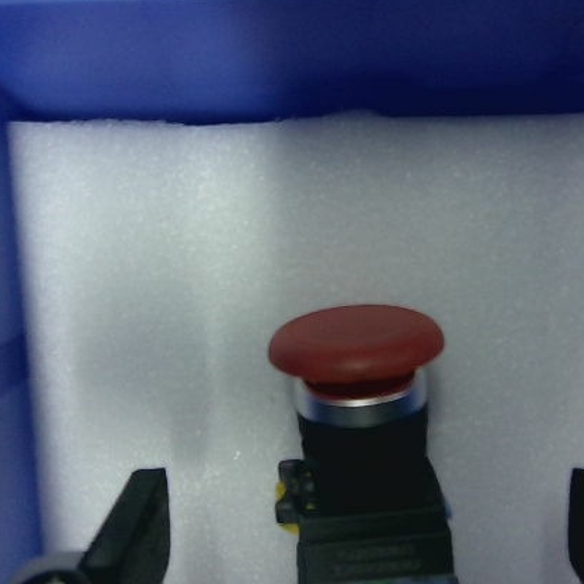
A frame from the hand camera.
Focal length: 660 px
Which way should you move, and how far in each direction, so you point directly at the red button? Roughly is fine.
left: 1 cm and up: 4 cm
